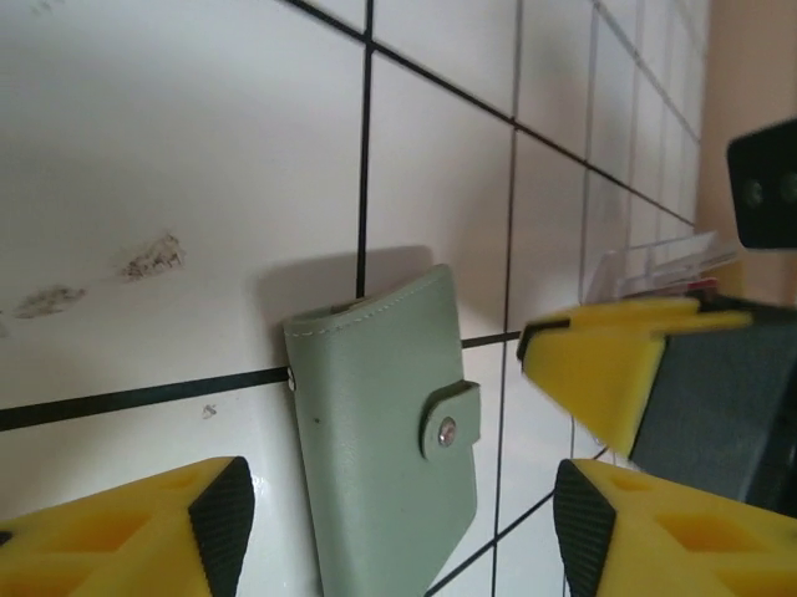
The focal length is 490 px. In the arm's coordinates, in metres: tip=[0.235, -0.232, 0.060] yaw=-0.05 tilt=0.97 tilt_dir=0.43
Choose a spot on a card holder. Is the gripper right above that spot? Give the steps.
Card holder: at (372, 434)
Where the gripper would land: (243, 426)
Gap right in the image ≈ 0.030 m
Gap up in the image ≈ -0.007 m
Image right, in the arm's axes = (cos(yaw), sin(yaw)) = (cos(-0.05), sin(-0.05)) = (0.999, -0.050)
Image up, in the arm's axes = (-sin(yaw), cos(yaw)) = (0.050, 0.999)
Move = gap right × image right + gap up × image up = 0.030 × (0.999, -0.050) + (-0.007) × (0.050, 0.999) = (0.030, -0.008) m
New position = tip + move = (0.235, -0.232) + (0.030, -0.008) = (0.265, -0.240) m
Distance to move = √(0.030² + (-0.008)²) = 0.031 m
Lined up (within 0.02 m)? 0.031 ≥ 0.02, so no
